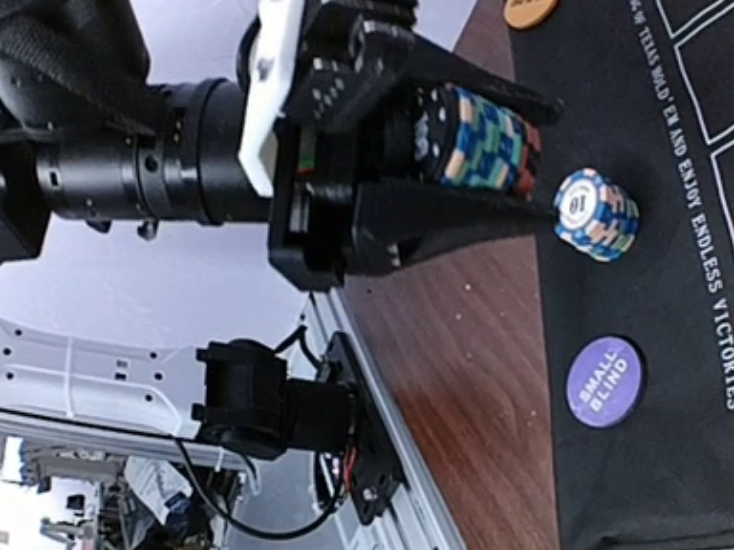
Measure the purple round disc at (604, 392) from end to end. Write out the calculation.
Actual span ≈ 4.6 cm
Edge pixels: (604, 338), (604, 426)
Span in the image = 426 - 338 = 88 px
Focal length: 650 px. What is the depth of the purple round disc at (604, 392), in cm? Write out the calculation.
Depth = focal length × actual span / span in the image = 650 × 4.6 / 88 = 34.0 cm
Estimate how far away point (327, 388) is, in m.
0.550
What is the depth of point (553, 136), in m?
0.407
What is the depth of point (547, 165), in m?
0.408
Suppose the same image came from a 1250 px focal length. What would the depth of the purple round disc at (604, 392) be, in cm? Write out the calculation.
Depth = focal length × actual span / span in the image = 1250 × 4.6 / 88 = 65.3 cm
